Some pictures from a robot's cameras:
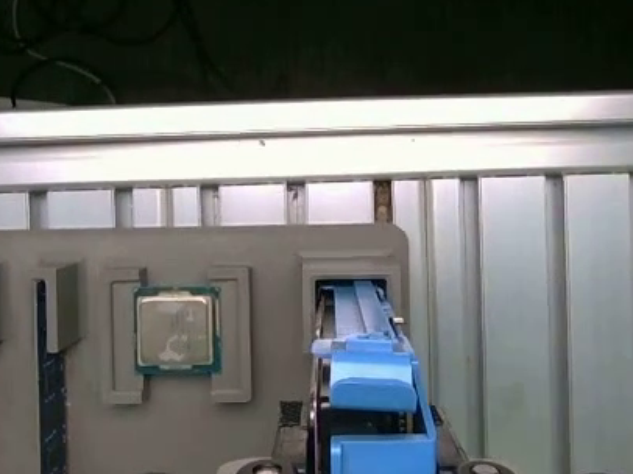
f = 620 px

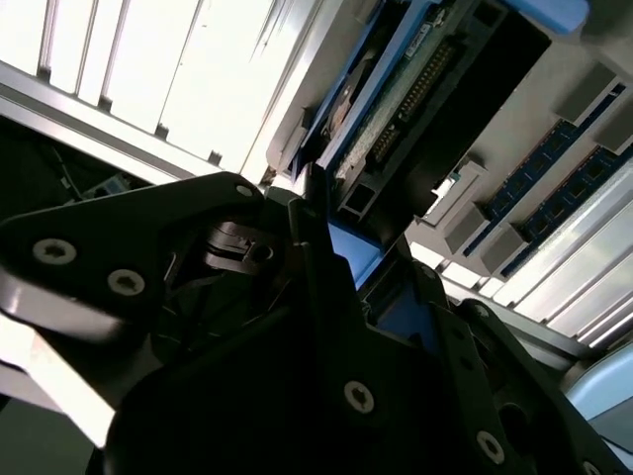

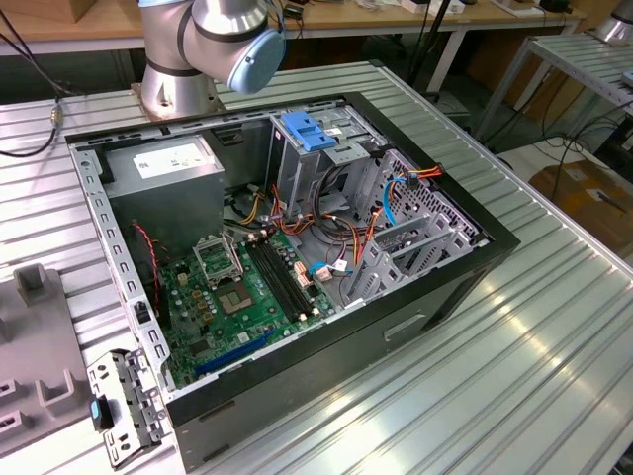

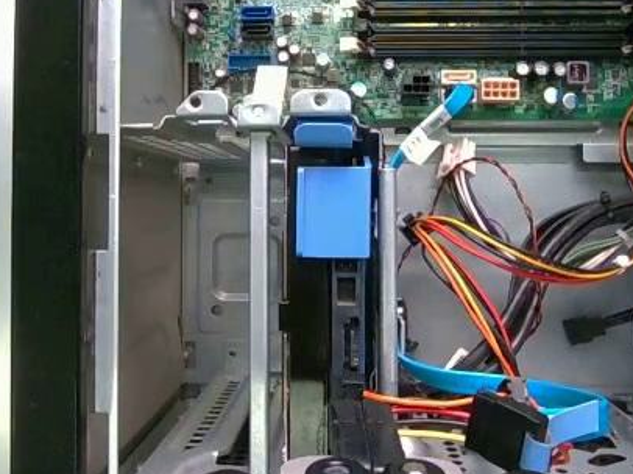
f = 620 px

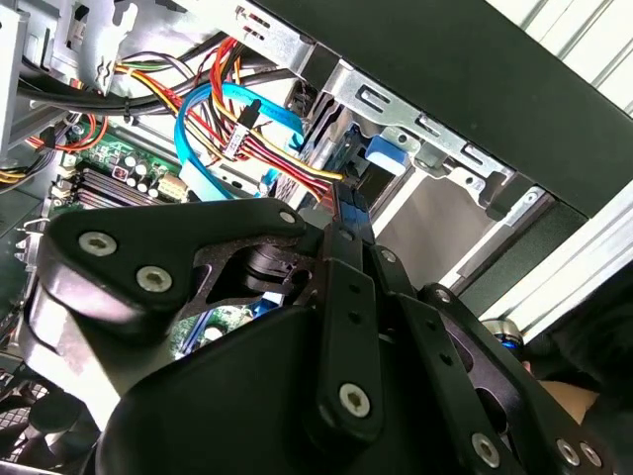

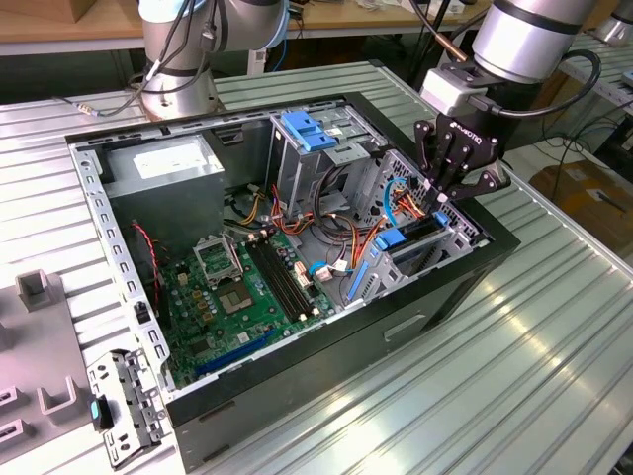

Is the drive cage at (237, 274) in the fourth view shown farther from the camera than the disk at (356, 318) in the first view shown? yes
